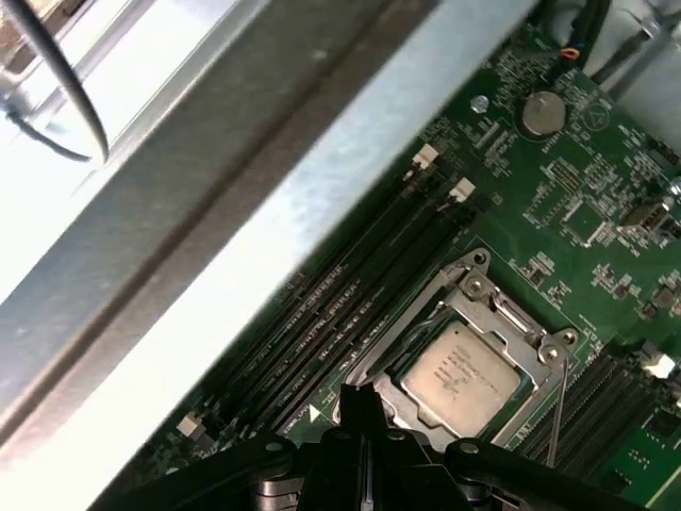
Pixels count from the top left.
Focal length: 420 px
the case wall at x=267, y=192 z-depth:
1.6 in
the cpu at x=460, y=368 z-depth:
7.4 in
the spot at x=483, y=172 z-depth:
7.7 in
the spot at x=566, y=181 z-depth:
7.7 in
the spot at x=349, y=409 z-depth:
5.3 in
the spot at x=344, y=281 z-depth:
7.6 in
